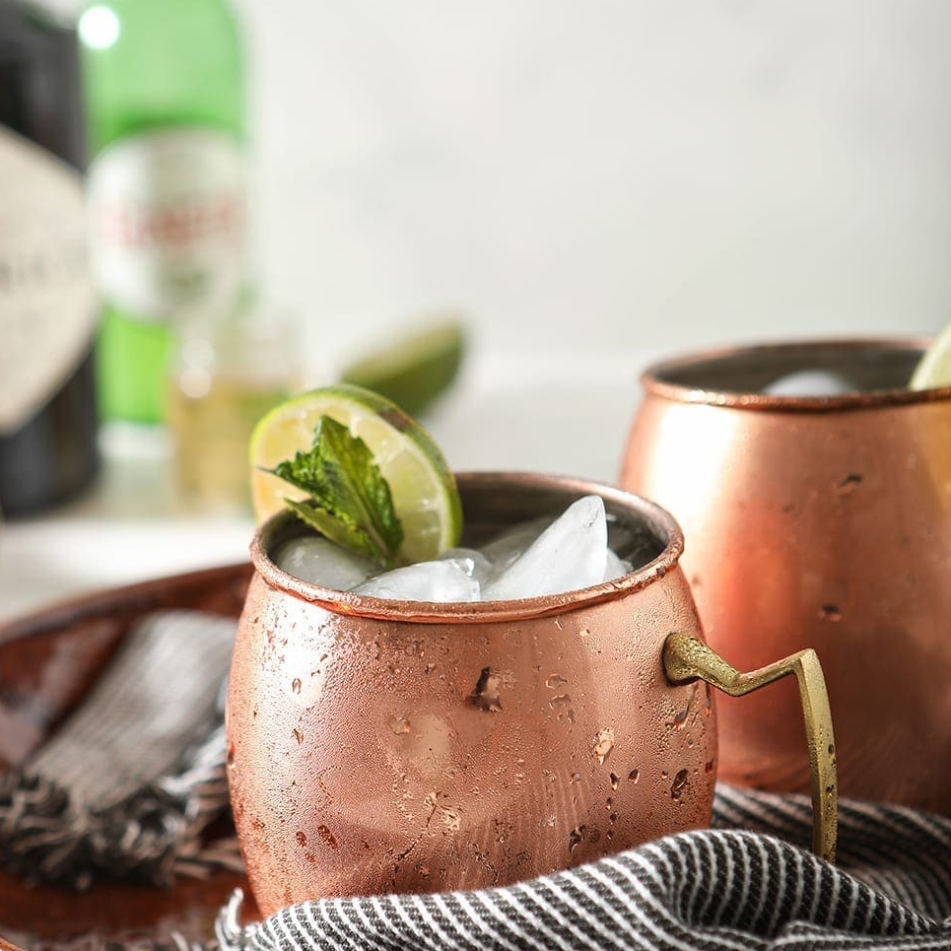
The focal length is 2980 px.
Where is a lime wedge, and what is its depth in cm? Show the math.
Position in the image: (386, 448)
Opposite edges: (264, 417), (462, 510)
Apparent size = √((462 − 264)² + (510 − 417)²) = 219 px
True size ≈ 4.2 cm
Distance from the camera = focal length × true size / apparent size = 2980 × 4.2 / 219 = 57.2 cm
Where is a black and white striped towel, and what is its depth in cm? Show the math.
Position in the image: (123, 768)
Opposite edges: (28, 882), (234, 623)
Apparent size = √((234 − 28)² + (882 − 623)²) = 331 px
True size ≈ 7.3 cm
Distance from the camera = focal length × true size / apparent size = 2980 × 7.3 / 331 = 65.7 cm
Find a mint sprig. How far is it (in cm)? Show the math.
Position in the image: (344, 493)
Opposite edges: (311, 440), (393, 568)
Apparent size = √((393 − 311)² + (568 − 440)²) = 152 px
True size ≈ 2.9 cm
Distance from the camera = focal length × true size / apparent size = 2980 × 2.9 / 152 = 56.9 cm
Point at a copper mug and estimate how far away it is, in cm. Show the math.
Position in the image: (484, 718)
Opposite edges: (229, 756), (819, 665)
Apparent size = √((819 − 229)² + (756 − 665)²) = 597 px
True size ≈ 10.5 cm
Distance from the camera = focal length × true size / apparent size = 2980 × 10.5 / 597 = 52.4 cm
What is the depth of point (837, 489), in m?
0.578
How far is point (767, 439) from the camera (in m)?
0.583
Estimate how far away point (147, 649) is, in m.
0.690
